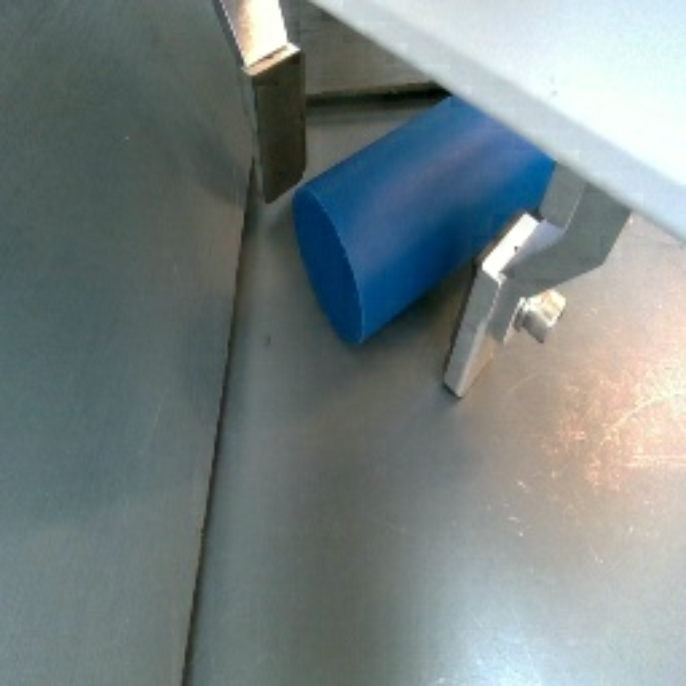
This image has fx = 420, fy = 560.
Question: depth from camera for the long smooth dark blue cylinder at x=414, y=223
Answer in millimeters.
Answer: 117mm.

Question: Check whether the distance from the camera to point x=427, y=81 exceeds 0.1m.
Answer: Yes.

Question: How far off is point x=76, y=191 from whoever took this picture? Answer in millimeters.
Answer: 110mm.

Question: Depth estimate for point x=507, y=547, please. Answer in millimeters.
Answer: 108mm.

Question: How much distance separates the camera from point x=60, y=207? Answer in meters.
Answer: 0.105m.

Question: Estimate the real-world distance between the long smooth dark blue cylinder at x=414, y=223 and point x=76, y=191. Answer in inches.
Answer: 3.6in.

